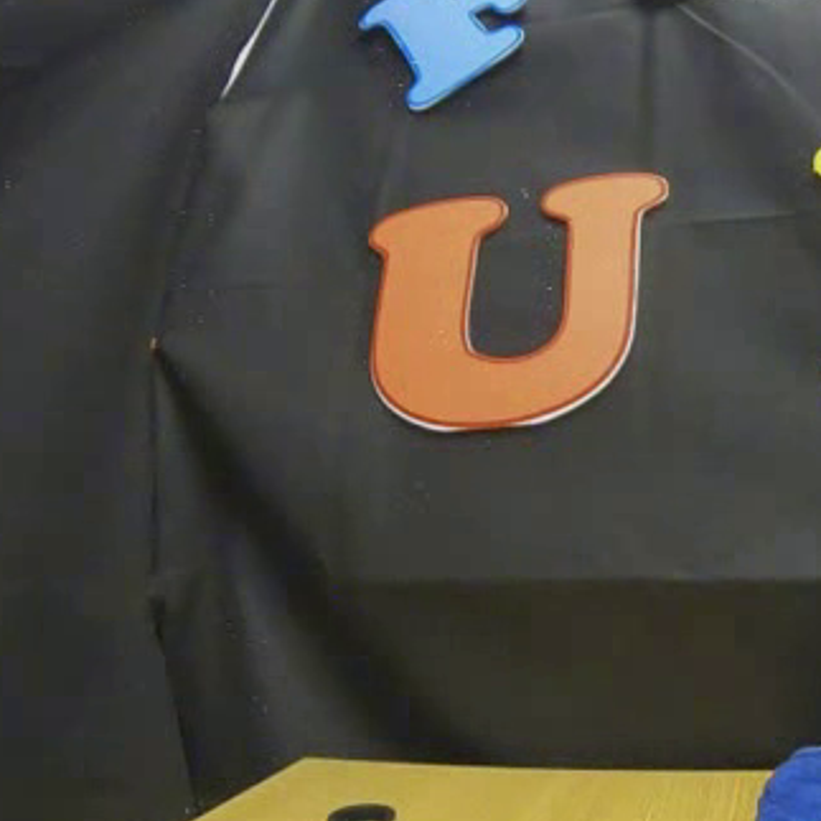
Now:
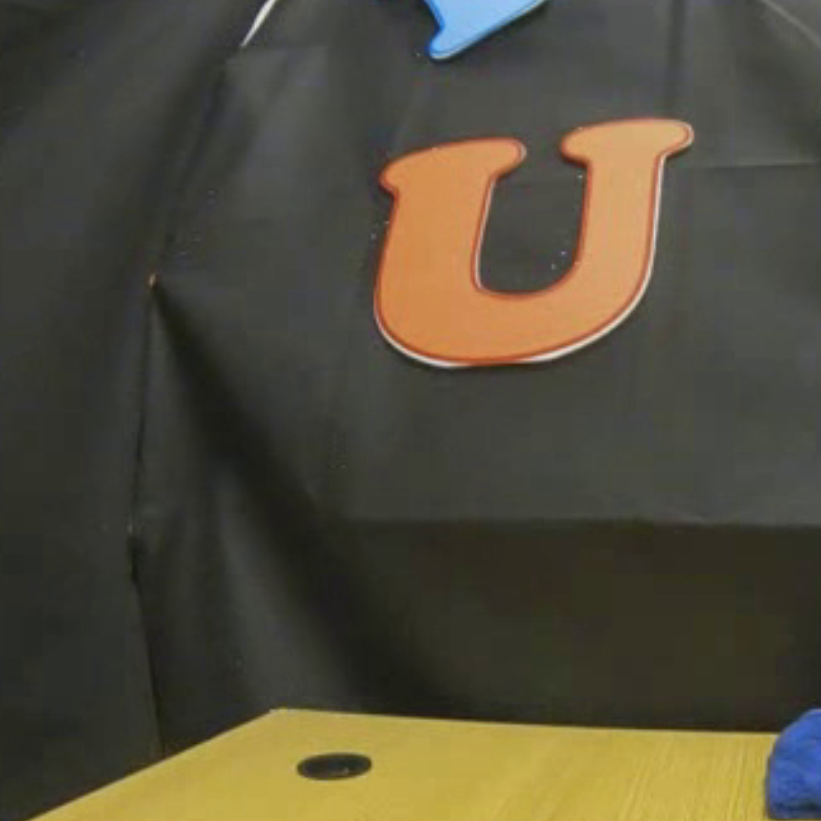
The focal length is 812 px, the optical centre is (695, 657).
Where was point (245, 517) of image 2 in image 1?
[260, 575]
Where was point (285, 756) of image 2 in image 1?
[315, 807]
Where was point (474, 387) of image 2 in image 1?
[471, 450]
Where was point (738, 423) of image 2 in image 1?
[722, 479]
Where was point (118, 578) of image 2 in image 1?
[142, 635]
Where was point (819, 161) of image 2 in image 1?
[792, 212]
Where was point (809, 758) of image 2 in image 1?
[795, 800]
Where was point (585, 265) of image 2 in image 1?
[571, 326]
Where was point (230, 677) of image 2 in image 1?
[257, 732]
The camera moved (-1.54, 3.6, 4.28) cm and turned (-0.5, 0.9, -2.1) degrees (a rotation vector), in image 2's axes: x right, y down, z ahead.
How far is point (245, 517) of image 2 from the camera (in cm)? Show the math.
In image 1: (260, 575)
Lens distortion: too large to triangulate
Estimated depth ~ 70.6 cm
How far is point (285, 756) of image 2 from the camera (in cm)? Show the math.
In image 1: (315, 807)
Lens distortion: too large to triangulate
Estimated depth ~ 56.3 cm
